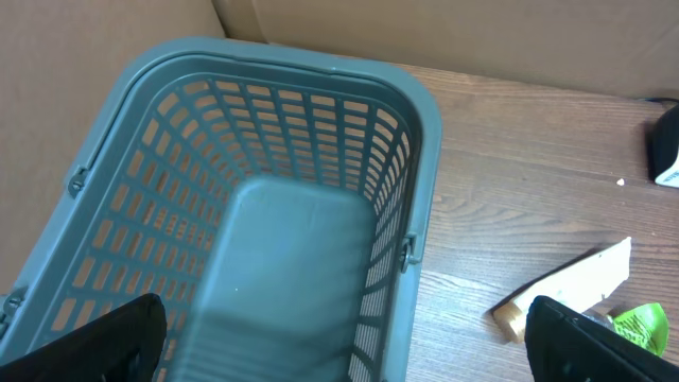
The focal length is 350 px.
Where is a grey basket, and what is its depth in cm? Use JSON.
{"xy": [244, 206], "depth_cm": 54.7}
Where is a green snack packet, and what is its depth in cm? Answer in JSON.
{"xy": [642, 325], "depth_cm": 44.9}
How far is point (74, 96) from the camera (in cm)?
43.3
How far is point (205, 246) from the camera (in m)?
0.499
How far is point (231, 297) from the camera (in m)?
0.498
